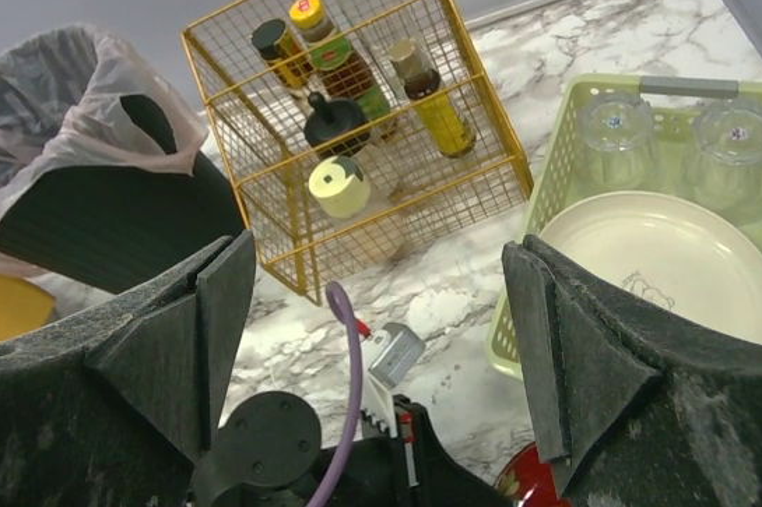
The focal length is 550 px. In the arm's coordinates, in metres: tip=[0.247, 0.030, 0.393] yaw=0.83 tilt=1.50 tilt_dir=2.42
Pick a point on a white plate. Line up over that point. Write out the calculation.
White plate: at (657, 246)
Where the gripper would land: (562, 461)
Gap right in the picture ~ 0.116 m
Gap up in the picture ~ 0.164 m
Picture right, in the arm's axes = (cos(yaw), sin(yaw)) = (cos(0.83), sin(0.83)) = (0.675, 0.738)
Picture up, in the arm's axes = (-sin(yaw), cos(yaw)) = (-0.738, 0.675)
Move = gap right * picture right + gap up * picture up = 0.116 * (0.675, 0.738) + 0.164 * (-0.738, 0.675) = (-0.043, 0.196) m
New position = tip + move = (0.247, 0.030) + (-0.043, 0.196) = (0.204, 0.226) m
Length of the move = sqrt((-0.043)**2 + 0.196**2) = 0.201 m
Already lined up (within 0.02 m)? 0.201 >= 0.02, so no
